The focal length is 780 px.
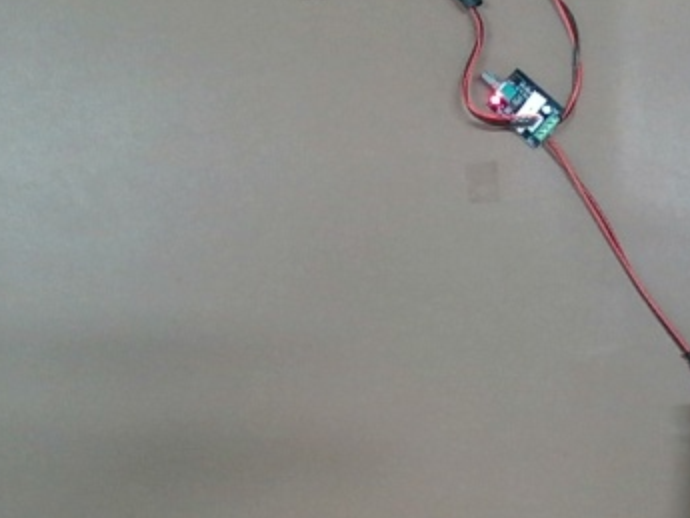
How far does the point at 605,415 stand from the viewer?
1.838ft

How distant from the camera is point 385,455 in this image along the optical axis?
1.915ft

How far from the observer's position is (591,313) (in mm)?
559

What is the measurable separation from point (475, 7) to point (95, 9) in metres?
0.275

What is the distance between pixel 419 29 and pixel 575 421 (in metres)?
0.312

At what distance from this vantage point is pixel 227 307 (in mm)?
596

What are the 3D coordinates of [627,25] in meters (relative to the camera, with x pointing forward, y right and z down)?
(0.549, 0.205, -0.171)

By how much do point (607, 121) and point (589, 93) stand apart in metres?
0.024

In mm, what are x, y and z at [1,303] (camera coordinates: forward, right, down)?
(618, -253, 34)

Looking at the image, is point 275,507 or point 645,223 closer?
point 645,223

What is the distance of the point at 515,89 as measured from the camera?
551 millimetres

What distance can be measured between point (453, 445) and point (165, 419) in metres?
0.218

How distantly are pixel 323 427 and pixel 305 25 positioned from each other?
0.296m

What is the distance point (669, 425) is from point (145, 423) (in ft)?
1.303

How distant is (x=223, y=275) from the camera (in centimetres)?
59.5

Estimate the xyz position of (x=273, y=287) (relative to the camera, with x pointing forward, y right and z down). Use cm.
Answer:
(59.1, -5.2, 2.1)

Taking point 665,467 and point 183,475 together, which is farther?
point 183,475

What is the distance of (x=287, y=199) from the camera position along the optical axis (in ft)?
1.926

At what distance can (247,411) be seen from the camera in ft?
1.956

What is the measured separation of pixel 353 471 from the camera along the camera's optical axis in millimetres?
587

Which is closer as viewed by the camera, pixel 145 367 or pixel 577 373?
pixel 577 373
